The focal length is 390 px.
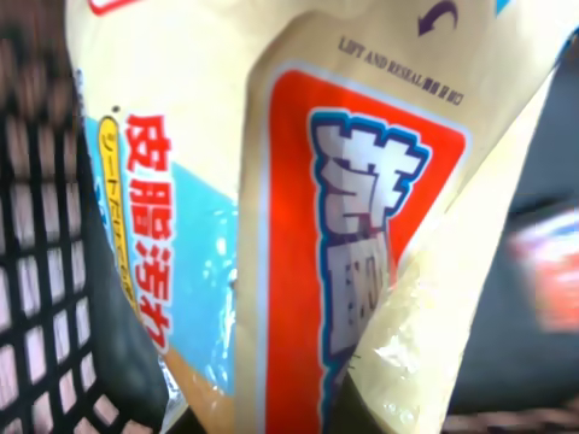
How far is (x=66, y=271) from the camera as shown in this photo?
22.6 cm

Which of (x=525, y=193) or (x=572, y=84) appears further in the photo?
(x=525, y=193)

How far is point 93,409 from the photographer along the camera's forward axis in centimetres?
24.2

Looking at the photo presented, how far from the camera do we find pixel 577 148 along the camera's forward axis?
0.281 meters

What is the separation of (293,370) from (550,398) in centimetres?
32.5

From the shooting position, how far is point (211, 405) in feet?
0.206

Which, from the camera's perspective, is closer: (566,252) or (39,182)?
(39,182)

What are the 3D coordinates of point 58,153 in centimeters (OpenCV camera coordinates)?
(-13.5, -3.7, 22.0)

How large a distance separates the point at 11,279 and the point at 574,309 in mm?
364

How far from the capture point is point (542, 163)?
0.281 metres

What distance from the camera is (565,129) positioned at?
0.277 metres

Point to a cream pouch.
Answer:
[362, 181]

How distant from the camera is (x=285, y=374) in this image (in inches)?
2.45

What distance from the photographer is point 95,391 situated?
250 mm

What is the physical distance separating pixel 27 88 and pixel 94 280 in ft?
0.408

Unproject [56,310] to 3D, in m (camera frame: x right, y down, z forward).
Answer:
(-0.133, 0.053, 0.214)

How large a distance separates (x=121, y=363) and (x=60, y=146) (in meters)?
0.150

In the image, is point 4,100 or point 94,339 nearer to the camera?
point 4,100
